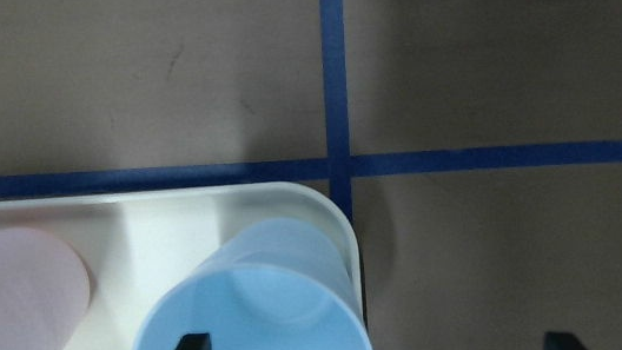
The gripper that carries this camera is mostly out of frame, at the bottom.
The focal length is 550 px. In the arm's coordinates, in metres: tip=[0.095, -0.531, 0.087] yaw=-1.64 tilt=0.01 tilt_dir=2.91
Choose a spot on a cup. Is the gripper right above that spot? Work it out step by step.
Cup: at (272, 298)
Where the gripper would land: (368, 248)
Gap right in the picture ~ -0.045 m
Gap up in the picture ~ -0.022 m
Picture right, in the arm's axes = (cos(yaw), sin(yaw)) = (cos(-1.64), sin(-1.64)) = (-0.069, -0.998)
Picture up, in the arm's axes = (-sin(yaw), cos(yaw)) = (0.998, -0.069)
Move = gap right * picture right + gap up * picture up = -0.045 * (-0.069, -0.998) + (-0.022) * (0.998, -0.069) = (-0.019, 0.046) m
New position = tip + move = (0.095, -0.531) + (-0.019, 0.046) = (0.076, -0.485) m
Distance to move = sqrt((-0.019)**2 + 0.046**2) = 0.050 m
Lined up (within 0.02 m)? 0.050 >= 0.02, so no
